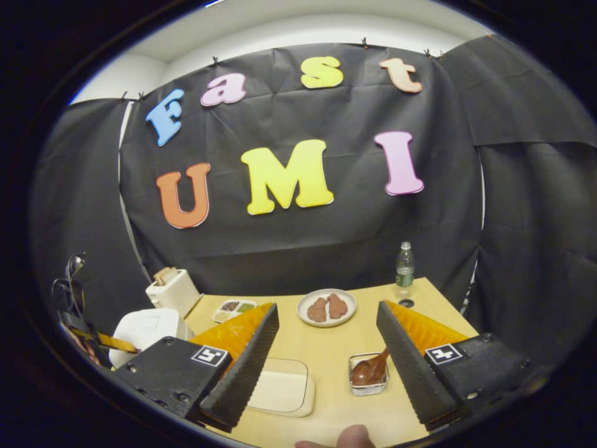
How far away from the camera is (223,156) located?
78.5cm

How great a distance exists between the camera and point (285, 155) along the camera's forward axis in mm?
781

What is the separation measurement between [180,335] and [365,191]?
0.811 metres

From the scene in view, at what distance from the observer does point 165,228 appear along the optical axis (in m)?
0.818

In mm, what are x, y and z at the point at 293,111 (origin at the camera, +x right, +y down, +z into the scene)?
(-40, -555, 745)

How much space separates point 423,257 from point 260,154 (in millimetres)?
869

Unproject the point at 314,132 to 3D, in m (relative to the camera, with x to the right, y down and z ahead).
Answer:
(0.055, -0.438, 0.758)

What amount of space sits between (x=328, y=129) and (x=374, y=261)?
26.09 inches

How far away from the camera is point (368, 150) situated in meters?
0.734

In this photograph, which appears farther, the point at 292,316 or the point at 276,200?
the point at 276,200

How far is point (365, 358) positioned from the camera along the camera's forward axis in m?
0.361

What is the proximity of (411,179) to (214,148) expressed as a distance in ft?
2.815

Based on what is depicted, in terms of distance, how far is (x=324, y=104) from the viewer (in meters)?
0.728

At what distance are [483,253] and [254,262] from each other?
3.656 feet

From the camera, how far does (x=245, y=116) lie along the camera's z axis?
2.472 ft

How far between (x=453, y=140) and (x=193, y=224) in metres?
1.293

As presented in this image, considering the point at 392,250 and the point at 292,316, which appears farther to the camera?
the point at 392,250

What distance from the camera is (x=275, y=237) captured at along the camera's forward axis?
32.07 inches

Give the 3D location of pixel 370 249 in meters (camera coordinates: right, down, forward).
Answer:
(0.291, 0.120, 0.771)

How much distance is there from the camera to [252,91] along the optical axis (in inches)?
28.72
